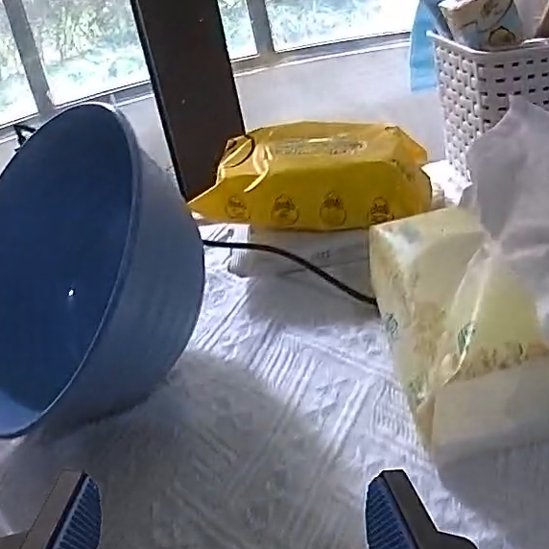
Point to a yellow wipes pack, then give the depth in m.
Answer:
column 318, row 178, 0.341 m
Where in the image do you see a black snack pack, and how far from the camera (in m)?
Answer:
Not in this picture.
